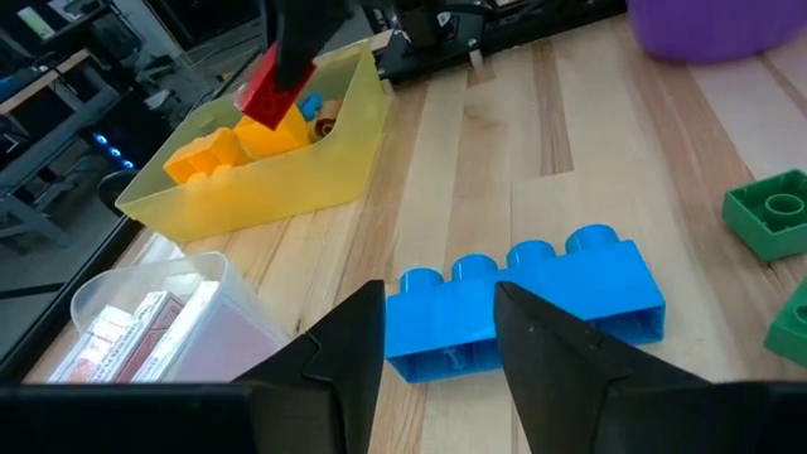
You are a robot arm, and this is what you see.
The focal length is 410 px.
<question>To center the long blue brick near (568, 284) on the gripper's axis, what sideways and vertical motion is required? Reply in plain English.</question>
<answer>In the gripper's frame, pointing the fingers straight at the long blue brick near (568, 284) calls for a shift of 2.6in right and 1.3in down.</answer>
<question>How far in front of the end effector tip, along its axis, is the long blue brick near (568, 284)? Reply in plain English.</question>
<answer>The approach depth from the fingertips to the long blue brick near (568, 284) is about 2.9in.</answer>
